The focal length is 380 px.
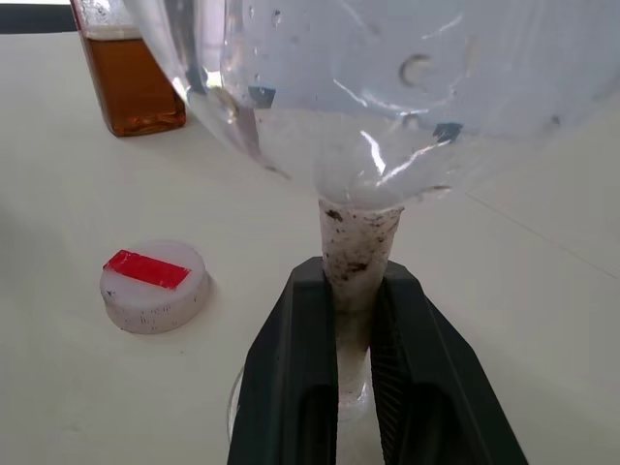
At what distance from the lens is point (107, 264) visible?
0.513ft

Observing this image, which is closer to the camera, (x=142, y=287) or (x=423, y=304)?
(x=423, y=304)

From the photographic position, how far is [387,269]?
0.08m

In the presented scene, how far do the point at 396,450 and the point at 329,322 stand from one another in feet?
0.08

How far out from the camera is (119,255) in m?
0.16

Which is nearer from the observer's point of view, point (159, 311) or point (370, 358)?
point (370, 358)

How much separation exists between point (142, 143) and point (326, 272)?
0.825 ft

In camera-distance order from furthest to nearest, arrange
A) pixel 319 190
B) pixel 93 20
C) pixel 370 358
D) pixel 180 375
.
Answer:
1. pixel 93 20
2. pixel 180 375
3. pixel 370 358
4. pixel 319 190

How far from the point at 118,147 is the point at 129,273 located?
157 millimetres

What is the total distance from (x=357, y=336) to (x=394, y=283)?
0.01 m

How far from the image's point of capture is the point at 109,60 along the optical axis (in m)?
0.25

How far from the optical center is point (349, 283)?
74 mm

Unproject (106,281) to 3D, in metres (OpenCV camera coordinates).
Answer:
(-0.080, 0.020, 0.152)

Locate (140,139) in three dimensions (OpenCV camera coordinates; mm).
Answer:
(-123, -69, 287)

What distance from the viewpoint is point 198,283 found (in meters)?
0.16

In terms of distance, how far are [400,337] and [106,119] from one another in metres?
0.29

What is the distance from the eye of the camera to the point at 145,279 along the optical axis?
15.4cm

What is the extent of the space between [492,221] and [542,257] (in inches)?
1.36

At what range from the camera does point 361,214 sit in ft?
0.20

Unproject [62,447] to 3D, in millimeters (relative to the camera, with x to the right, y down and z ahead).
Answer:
(-73, 65, 114)

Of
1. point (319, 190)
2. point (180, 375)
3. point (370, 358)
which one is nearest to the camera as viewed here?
point (319, 190)

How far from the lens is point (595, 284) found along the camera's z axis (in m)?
0.19

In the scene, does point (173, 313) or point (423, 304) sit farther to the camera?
point (173, 313)
